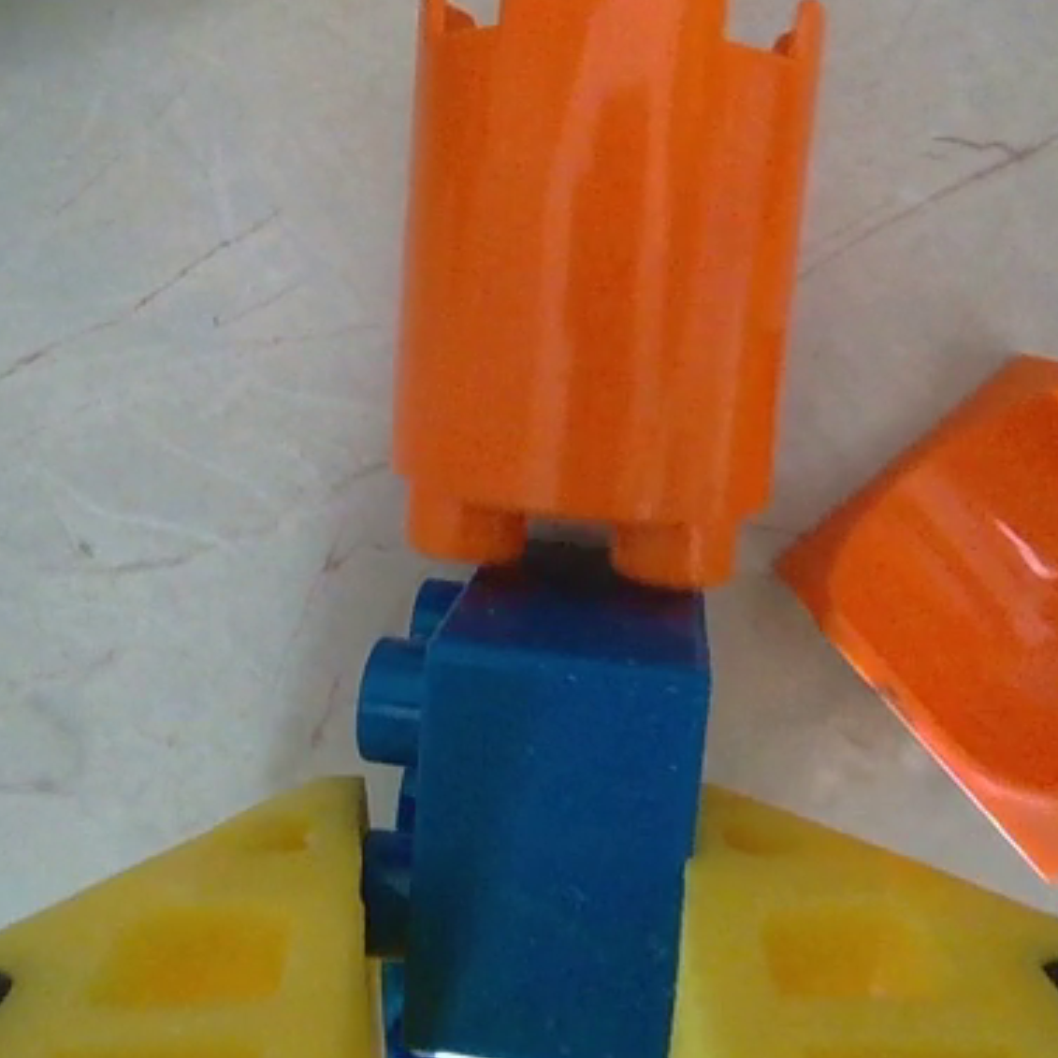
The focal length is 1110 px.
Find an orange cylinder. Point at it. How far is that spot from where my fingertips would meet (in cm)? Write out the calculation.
Where the fingertips would meet: pixel (520, 849), depth ≈ 9.3 cm
Orange cylinder: pixel (613, 155), depth ≈ 7.5 cm
Forward = object depth - fingertip depth = 7.5 - 9.3 = -1.8 cm
Right of the fingertips ≈ 0.6 cm
Down from the fingertips ≈ -5.4 cm
Straight-line distance = sqrt(forward^2 + right^2 + down^2) = sqrt((-1.8)^2 + 0.6^2 + (-5.4)^2) = 5.7 cm
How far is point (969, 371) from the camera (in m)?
0.106
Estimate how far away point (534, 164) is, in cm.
7.6
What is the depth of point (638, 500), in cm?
7.8
